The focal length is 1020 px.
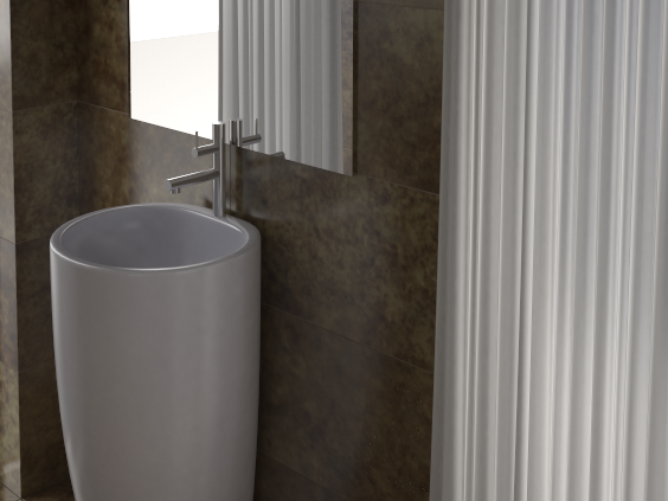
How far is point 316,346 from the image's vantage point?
2352mm

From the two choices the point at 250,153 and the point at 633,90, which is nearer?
the point at 633,90

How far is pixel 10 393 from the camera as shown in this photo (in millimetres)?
2948

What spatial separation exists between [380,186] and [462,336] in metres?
0.32

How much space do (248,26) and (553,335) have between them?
2.98 feet

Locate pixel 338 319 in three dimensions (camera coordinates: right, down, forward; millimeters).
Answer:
(7, 138, 2287)

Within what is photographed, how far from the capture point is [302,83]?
2175mm

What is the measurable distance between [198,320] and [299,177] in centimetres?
37

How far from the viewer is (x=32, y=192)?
2.77 m

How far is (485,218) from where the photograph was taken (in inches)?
74.7

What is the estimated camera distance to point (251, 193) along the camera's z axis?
2.38m

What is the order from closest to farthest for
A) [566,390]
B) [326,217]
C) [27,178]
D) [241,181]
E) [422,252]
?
[566,390], [422,252], [326,217], [241,181], [27,178]

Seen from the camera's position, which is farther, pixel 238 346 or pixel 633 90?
pixel 238 346

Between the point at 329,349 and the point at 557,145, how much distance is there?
2.49 ft

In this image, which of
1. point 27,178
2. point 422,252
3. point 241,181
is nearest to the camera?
point 422,252

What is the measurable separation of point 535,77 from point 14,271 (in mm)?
1619

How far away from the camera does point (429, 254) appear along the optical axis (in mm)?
2070

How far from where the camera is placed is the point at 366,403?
90.2 inches

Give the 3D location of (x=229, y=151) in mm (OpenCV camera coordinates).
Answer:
(-242, -225, 2401)

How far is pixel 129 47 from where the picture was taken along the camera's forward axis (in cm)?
256

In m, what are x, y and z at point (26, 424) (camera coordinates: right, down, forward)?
(-0.84, 0.46, 2.96)

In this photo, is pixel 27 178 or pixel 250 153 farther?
pixel 27 178

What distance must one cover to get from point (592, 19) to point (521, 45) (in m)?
0.15
